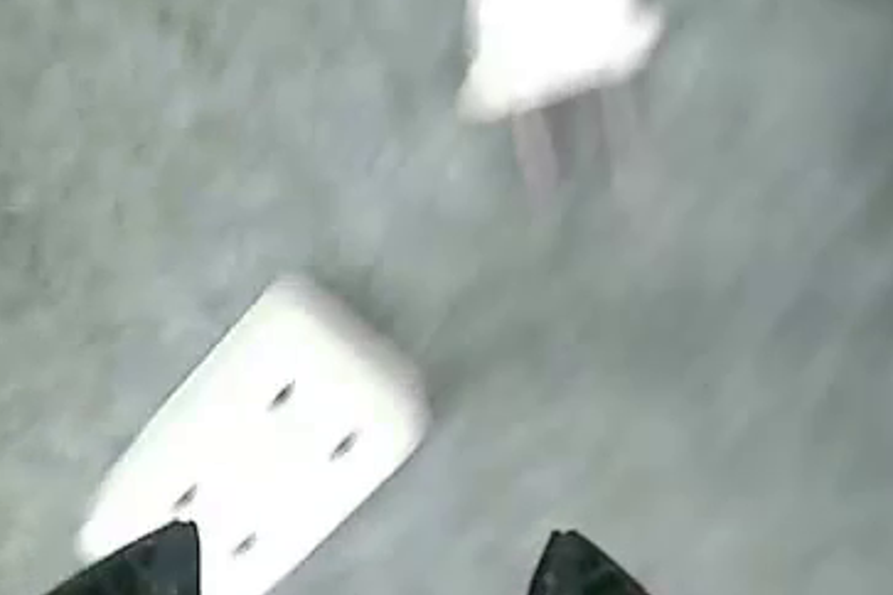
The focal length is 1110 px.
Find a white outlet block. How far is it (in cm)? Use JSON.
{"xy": [259, 436], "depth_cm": 16.7}
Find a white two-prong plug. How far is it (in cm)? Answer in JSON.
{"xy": [554, 6], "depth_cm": 15.2}
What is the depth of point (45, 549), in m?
0.192
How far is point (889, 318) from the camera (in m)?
0.176
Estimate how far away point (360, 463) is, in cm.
16.9
